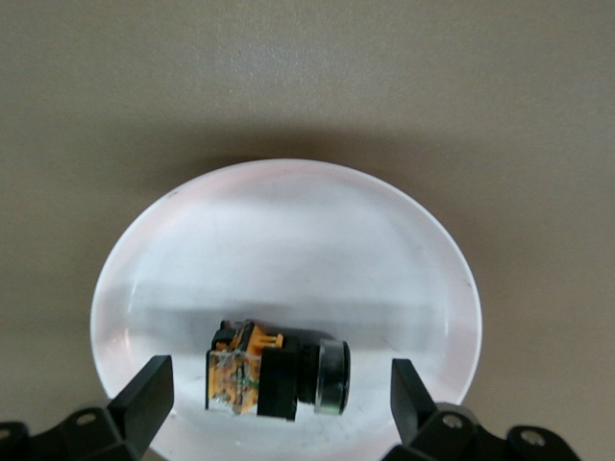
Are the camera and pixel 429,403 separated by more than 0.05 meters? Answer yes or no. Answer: Yes
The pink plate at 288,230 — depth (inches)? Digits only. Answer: 6.9
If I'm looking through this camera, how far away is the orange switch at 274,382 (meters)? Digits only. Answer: 0.168
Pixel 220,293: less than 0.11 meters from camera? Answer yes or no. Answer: No
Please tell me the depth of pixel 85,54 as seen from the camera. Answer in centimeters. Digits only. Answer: 15.2
